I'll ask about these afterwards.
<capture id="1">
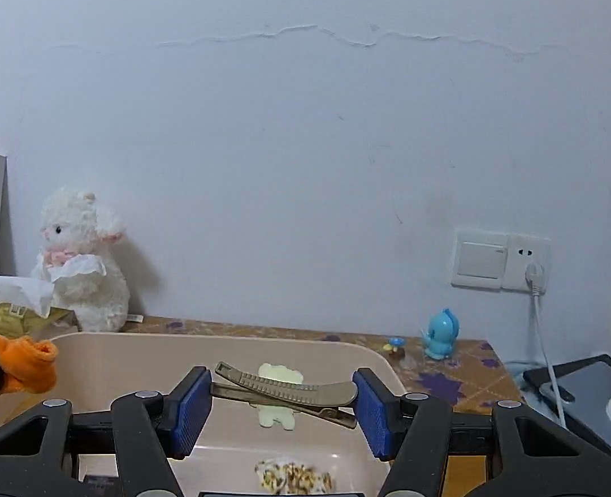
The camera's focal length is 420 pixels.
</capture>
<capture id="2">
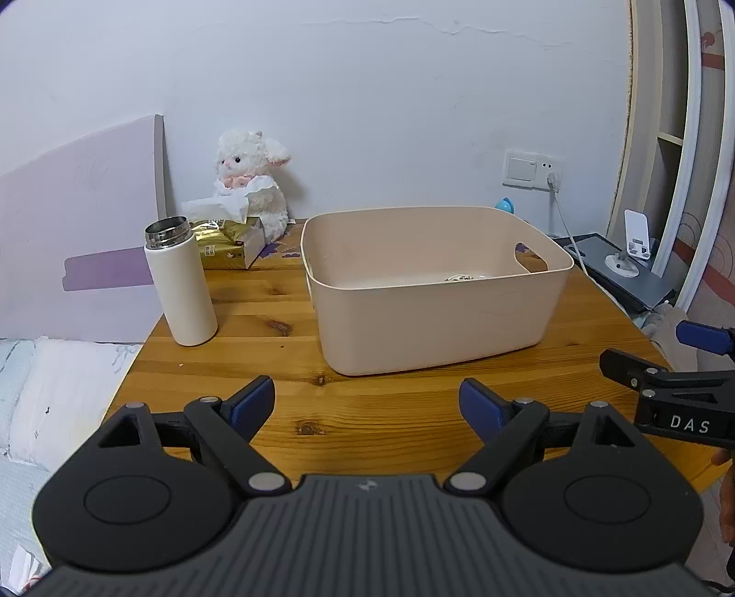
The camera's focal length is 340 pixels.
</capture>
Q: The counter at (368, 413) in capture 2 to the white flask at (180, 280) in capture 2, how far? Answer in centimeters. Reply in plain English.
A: Looks like 25.5 cm.
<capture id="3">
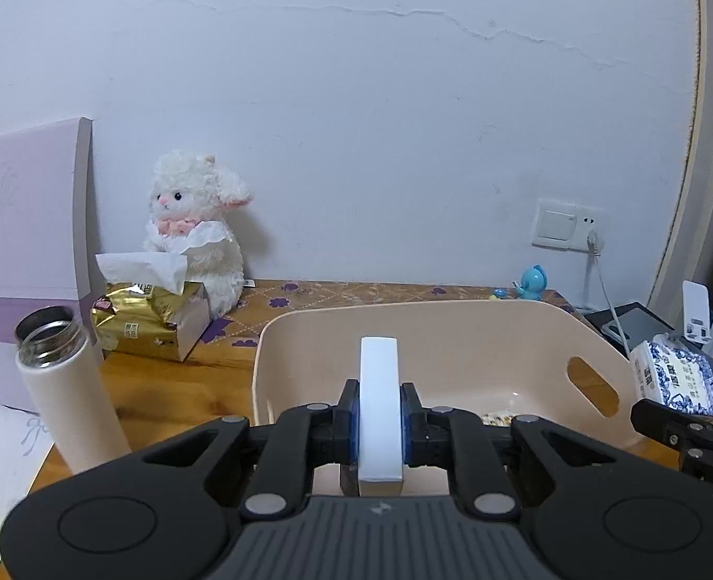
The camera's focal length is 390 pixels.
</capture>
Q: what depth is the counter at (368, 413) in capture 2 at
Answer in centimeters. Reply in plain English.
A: Close to 32.4 cm.
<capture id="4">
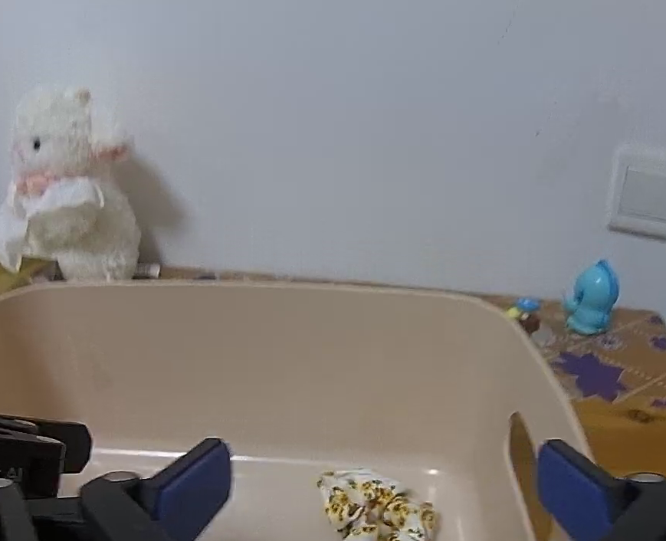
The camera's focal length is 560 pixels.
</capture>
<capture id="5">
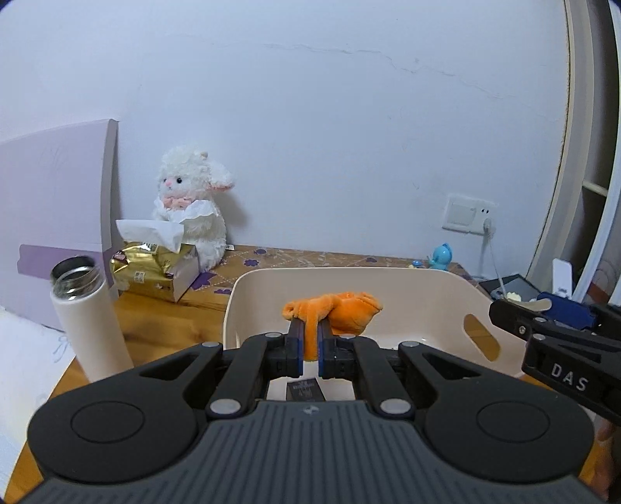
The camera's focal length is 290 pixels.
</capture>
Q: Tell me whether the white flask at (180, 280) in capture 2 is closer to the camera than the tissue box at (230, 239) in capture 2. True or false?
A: True.
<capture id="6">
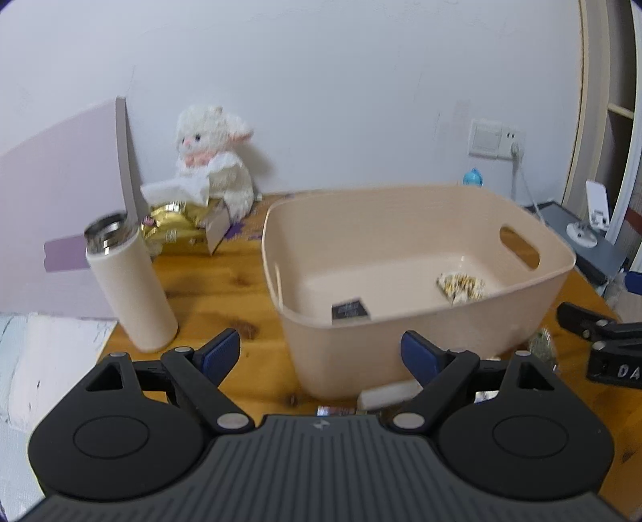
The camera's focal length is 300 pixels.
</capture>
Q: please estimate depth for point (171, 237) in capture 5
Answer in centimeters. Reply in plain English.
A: About 43.8 cm.
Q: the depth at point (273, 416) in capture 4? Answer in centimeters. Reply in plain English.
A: I'd say 34.2 cm.
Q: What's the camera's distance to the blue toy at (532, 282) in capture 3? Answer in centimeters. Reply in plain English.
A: Close to 62.1 cm.
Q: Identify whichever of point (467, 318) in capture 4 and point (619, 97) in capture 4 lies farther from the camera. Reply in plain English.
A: That would be point (619, 97) in capture 4.
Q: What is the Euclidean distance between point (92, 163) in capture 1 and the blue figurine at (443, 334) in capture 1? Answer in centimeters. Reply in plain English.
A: About 62.0 cm.
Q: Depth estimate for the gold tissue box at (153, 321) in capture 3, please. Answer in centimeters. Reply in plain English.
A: Approximately 42.8 cm.
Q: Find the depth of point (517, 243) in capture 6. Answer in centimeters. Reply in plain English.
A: I'd say 46.4 cm.
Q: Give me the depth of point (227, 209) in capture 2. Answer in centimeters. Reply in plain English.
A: Estimated at 55.6 cm.
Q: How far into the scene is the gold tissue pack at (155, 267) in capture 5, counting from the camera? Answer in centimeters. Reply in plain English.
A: Approximately 43.1 cm.
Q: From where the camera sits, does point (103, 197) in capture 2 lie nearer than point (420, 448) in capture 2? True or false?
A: False.
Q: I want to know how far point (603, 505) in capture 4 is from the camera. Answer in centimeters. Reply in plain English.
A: Around 9.4 cm.
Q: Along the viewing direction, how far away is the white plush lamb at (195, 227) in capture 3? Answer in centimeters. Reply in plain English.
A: That's 49.1 cm.
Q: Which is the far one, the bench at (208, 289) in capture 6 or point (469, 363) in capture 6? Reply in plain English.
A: The bench at (208, 289) in capture 6, I'd say.
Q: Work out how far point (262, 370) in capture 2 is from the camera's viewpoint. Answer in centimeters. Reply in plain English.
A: 37.3 cm from the camera.
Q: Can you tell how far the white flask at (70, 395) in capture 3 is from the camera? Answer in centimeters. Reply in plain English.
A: Looks like 21.4 cm.
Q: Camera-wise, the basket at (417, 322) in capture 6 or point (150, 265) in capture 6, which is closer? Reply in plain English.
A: The basket at (417, 322) in capture 6.
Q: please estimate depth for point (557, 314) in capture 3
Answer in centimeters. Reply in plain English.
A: Point (557, 314) in capture 3 sits about 36.4 cm away.
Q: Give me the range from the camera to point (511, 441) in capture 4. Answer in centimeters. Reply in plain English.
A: Around 26.6 cm.
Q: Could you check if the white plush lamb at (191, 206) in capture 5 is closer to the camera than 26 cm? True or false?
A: False.
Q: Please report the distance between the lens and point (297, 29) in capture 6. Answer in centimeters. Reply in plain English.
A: Looks like 46.6 cm.
